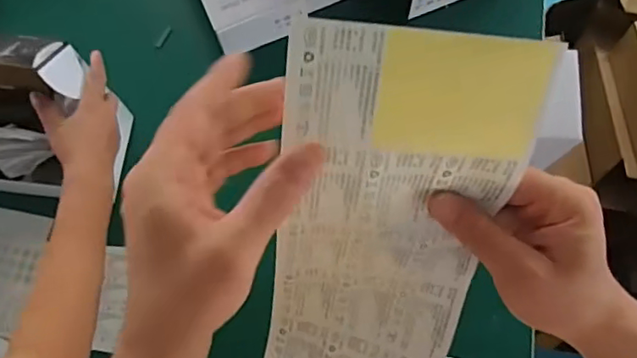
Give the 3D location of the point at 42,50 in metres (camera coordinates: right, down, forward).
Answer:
(-0.293, -0.136, 0.597)

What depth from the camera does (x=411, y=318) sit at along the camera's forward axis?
1.267ft

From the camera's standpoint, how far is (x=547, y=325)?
1.026ft

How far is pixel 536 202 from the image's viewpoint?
30.2 centimetres

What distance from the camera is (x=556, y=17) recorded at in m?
1.20

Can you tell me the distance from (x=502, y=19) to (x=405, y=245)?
0.71m

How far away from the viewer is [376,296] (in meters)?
0.39

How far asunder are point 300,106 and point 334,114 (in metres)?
0.02

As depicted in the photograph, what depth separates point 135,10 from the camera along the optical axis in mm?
910

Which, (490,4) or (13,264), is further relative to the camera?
(490,4)

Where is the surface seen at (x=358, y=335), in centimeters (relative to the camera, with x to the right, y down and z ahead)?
(2.9, 11.4, 40.2)

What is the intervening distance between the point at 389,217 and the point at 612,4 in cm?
111.2

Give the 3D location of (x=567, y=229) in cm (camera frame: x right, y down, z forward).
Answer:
(13.3, 2.7, 29.6)

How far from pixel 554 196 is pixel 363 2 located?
25.96 inches

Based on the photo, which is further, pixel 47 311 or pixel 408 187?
pixel 47 311

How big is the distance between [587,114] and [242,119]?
3.138 feet

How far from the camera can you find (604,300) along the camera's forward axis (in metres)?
0.31

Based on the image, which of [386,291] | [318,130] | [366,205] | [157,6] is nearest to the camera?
[318,130]

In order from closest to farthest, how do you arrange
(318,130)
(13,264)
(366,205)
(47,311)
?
1. (318,130)
2. (366,205)
3. (47,311)
4. (13,264)

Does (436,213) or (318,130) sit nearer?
(318,130)

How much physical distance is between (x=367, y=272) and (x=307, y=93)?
0.497 ft

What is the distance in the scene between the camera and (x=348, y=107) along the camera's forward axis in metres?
0.27

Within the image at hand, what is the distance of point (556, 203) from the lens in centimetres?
29.7
